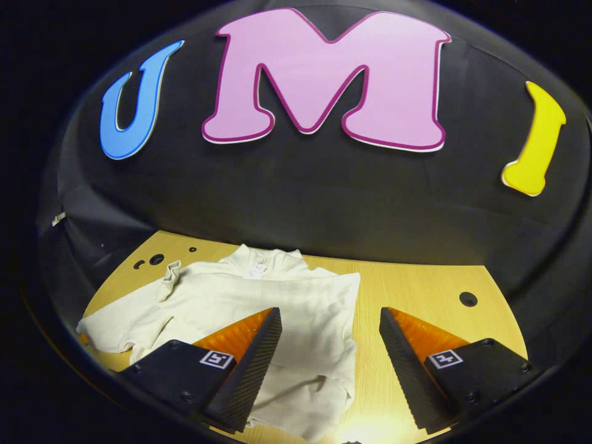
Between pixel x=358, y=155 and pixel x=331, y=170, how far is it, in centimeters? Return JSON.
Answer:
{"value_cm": 5.1}
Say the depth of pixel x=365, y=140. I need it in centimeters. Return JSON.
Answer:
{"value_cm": 24.2}
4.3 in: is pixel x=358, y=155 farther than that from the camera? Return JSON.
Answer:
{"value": true}
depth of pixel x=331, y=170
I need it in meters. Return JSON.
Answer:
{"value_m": 0.293}
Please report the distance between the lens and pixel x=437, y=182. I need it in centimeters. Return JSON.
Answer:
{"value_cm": 26.0}
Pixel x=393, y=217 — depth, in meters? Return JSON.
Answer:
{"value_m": 0.339}
